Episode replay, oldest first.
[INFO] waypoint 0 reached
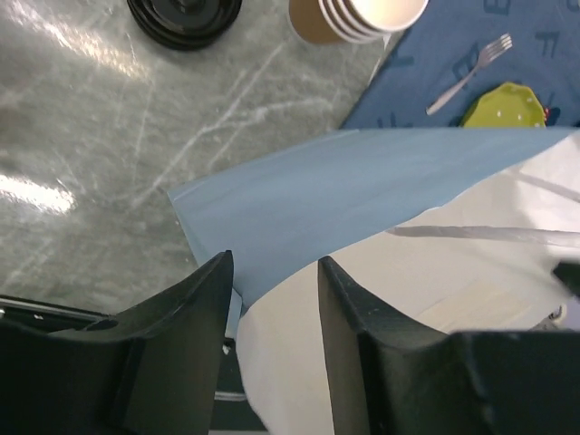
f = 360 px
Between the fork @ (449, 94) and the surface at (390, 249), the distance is 11 inches.
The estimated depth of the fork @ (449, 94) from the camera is 19 inches.
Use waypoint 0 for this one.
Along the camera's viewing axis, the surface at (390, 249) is 13 inches out.
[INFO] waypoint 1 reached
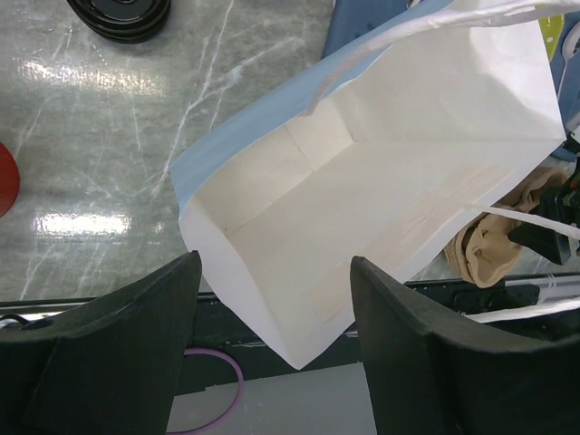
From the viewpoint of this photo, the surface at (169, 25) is 14 inches away.
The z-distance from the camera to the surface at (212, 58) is 15 inches.
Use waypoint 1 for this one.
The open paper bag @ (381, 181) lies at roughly 12 inches from the camera.
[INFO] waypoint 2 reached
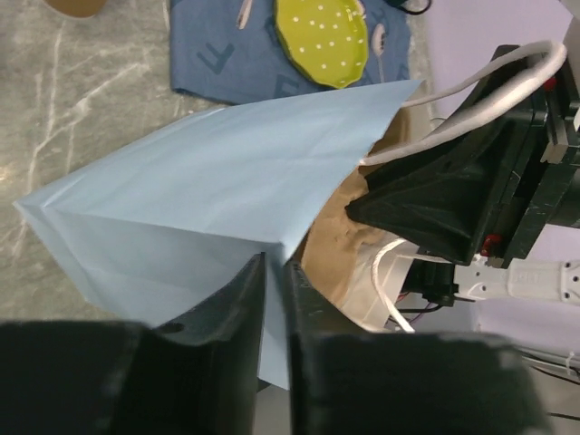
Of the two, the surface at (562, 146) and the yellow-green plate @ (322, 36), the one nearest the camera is the surface at (562, 146).
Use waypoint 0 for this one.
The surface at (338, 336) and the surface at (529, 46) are 25 inches apart.
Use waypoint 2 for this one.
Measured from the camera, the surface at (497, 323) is 32 inches away.
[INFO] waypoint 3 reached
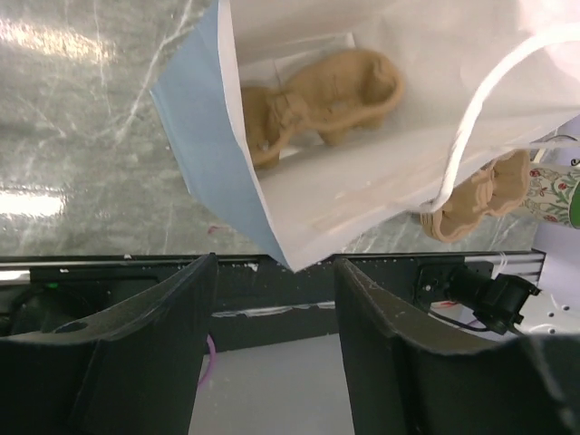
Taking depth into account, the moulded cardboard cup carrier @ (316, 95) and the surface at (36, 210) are 11 inches apart.
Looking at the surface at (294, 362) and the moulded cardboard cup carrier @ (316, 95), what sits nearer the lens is the moulded cardboard cup carrier @ (316, 95).
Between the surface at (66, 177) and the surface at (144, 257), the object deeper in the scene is the surface at (144, 257).
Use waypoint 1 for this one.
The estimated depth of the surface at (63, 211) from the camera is 15 inches.
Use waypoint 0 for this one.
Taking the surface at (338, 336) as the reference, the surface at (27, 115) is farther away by 8 inches.
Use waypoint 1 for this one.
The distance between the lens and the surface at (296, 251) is 12 inches.
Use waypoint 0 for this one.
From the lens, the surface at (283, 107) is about 16 inches away.
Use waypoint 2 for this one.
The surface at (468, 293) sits 21 inches from the camera.
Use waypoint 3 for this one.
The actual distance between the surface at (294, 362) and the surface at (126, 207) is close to 13 inches.
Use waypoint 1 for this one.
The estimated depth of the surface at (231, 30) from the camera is 15 inches.
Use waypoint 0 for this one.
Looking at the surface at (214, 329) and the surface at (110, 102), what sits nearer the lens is the surface at (214, 329).
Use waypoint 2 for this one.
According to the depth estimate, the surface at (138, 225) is 8 inches from the camera.
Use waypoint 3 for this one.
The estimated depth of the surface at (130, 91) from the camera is 13 inches.
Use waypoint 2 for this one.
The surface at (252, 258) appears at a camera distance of 5 inches.
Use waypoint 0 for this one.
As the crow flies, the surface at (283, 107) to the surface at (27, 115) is 10 inches.
